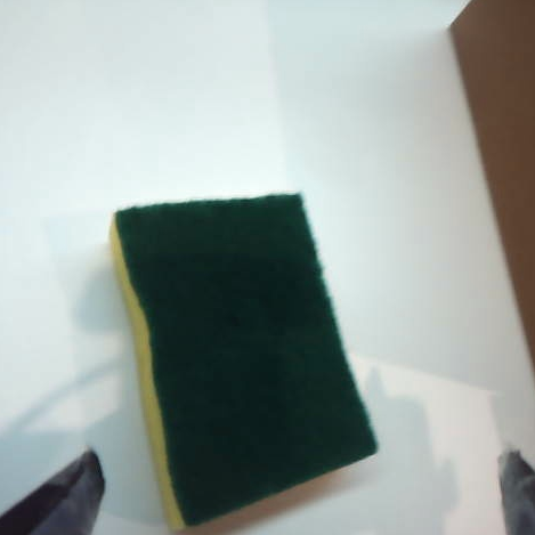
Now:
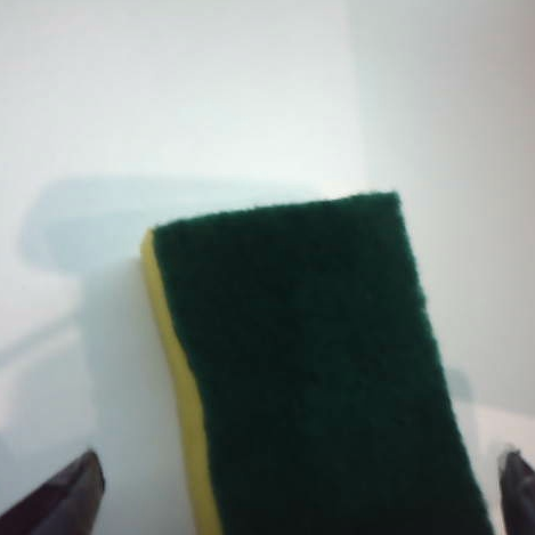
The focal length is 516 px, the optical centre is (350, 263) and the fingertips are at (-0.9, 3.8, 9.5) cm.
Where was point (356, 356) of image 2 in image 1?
[267, 306]
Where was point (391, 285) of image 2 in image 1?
[295, 258]
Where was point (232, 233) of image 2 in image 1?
[172, 217]
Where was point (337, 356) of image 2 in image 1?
[252, 306]
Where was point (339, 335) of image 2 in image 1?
[254, 292]
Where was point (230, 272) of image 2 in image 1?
[171, 243]
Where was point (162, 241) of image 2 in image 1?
[121, 220]
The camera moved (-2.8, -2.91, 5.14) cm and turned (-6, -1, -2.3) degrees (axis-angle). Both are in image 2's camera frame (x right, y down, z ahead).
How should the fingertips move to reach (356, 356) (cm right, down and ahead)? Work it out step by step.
Match in image 1: (267, 306)
Lens distortion: small
With the camera's turn undone = (267, 306) rotated by (6, 1, 2.3) degrees = (276, 249)
Disparity in y = 249 - 356 = -107 px
Pixels from centre = 249 - 263 = -14 px
Depth = (focal length × move down - pixels from centre × move ahead) / disparity = (516 × (-2.91) - (-14) × 5.14) / (-107) = (-1501.56 - (-71.96)) / (-107) = -1429.6 / (-107) = 13.4 cm
Right of the camera = (x - centre x) × depth / focal length = (356 - 350) × 13.4 / 516 = 0.2 cm
Down from the camera = (y - centre y) × depth / focal length = (356 - 263) × 13.4 / 516 = 2.4 cm
Offset = (right, down, depth) - fingertips = (0.2, 2.4, 13.4) - (-0.9, 3.8, 9.5) = (1.1, -1.4, 3.9) cm
Between the fingers? no
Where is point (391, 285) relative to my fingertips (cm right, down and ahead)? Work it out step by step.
Match in image 1: (295, 258)
Lens distortion: small
With the camera's turn undone = (295, 258) rotated by (6, 1, 2.3) degrees = (305, 202)
Disparity in x = 305 - 391 = -86 px
Pixels from centre = 305 - 350 = -45 px
Depth = (focal length × move right - pixels from centre × move ahead) / disparity = (516 × (-2.8) - (-45) × 5.14) / (-86) = (-1444.8 - (-231.3)) / (-86) = -1213.5 / (-86) = 14.1 cm
Right of the camera = (x - centre x) × depth / focal length = (391 - 350) × 14.1 / 516 = 1.1 cm
Down from the camera = (y - centre y) × depth / focal length = (285 - 263) × 14.1 / 516 = 0.6 cm
Offset = (right, down, depth) - fingertips = (1.1, 0.6, 14.1) - (-0.9, 3.8, 9.5) = (2.0, -3.2, 4.6) cm
Between the fingers? no
